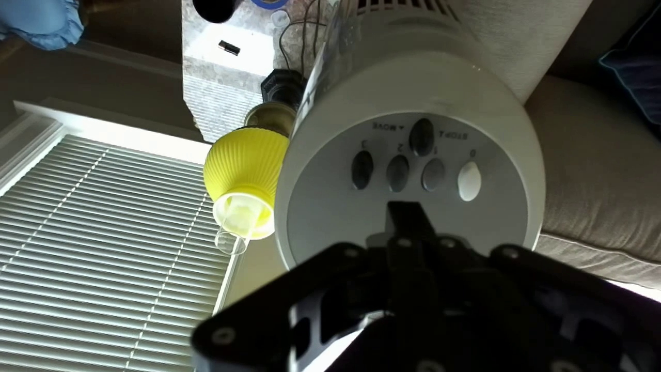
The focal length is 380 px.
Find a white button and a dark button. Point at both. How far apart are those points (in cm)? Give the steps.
White button: pixel (469, 181), depth: about 18.6 cm
Dark button: pixel (363, 164), depth: about 18.7 cm
Difference in the image plane: about 5.2 cm
Depth difference = 18.7 - 18.6 = 0.1 cm
Straight-line distance = sqrt(difference in the image plane^2 + depth difference^2) = sqrt(5.2^2 + 0.1^2) = 5.2 cm
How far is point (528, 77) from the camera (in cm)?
77.1
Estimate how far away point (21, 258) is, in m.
0.830
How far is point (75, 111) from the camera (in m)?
1.095
